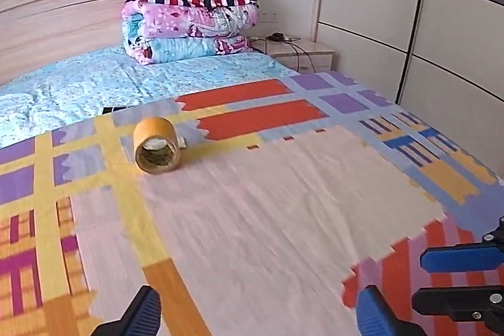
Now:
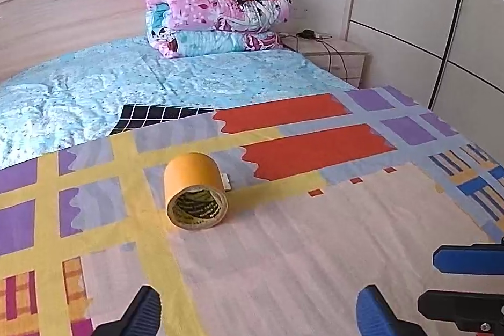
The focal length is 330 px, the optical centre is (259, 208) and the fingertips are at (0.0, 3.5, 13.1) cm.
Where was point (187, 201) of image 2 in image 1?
[151, 155]
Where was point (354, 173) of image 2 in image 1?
[287, 133]
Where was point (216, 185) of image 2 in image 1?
[170, 137]
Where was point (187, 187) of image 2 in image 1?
[147, 138]
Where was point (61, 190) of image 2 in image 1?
[54, 156]
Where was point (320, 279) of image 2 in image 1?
[250, 201]
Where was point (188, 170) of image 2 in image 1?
[149, 127]
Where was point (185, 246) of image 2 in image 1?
[148, 184]
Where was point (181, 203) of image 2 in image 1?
[146, 155]
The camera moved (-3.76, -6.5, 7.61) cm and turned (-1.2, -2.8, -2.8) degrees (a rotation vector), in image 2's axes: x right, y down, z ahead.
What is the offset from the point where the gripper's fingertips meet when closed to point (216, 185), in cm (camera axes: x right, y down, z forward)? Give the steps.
Same point in image 1: (170, 137)
Lens distortion: too large to triangulate
Estimated depth ≈ 23.9 cm
Right of the camera = (x − centre x) × depth ÷ focal length = (216 − 259) × 23.9 ÷ 330 = -3.1 cm
Down from the camera = (y − centre y) × depth ÷ focal length = (185 − 208) × 23.9 ÷ 330 = -1.7 cm
Offset = (right, down, depth) − fingertips = (-3.1, -1.7, 23.9) − (0.0, 3.5, 13.1) = (-3.1, -5.2, 10.8) cm
If I closed now, would that point be between the fingertips? no
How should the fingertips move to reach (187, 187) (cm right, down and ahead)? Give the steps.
Same point in image 1: (147, 138)
Lens distortion: too large to triangulate
Estimated depth ≈ 22.8 cm
Right of the camera = (x − centre x) × depth ÷ focal length = (187 − 259) × 22.8 ÷ 330 = -5.0 cm
Down from the camera = (y − centre y) × depth ÷ focal length = (187 − 208) × 22.8 ÷ 330 = -1.5 cm
Offset = (right, down, depth) − fingertips = (-5.0, -1.5, 22.8) − (0.0, 3.5, 13.1) = (-5.0, -5.0, 9.7) cm
If I closed now, would that point be between the fingertips? no
